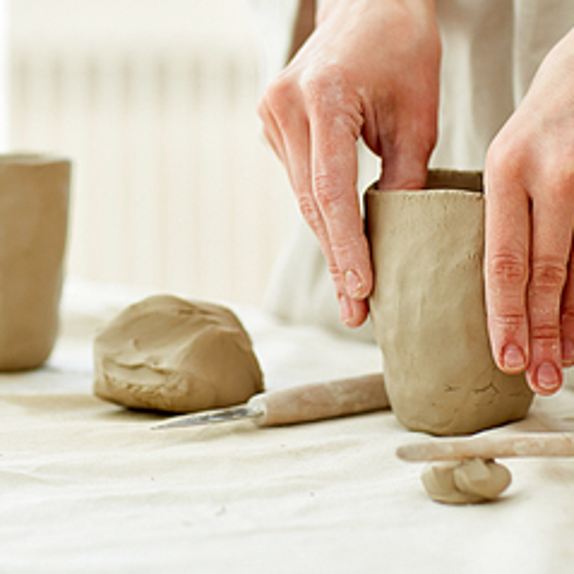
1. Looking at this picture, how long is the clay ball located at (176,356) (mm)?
81 mm
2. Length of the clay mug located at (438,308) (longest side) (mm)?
113 mm
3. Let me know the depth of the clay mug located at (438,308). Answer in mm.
803 mm
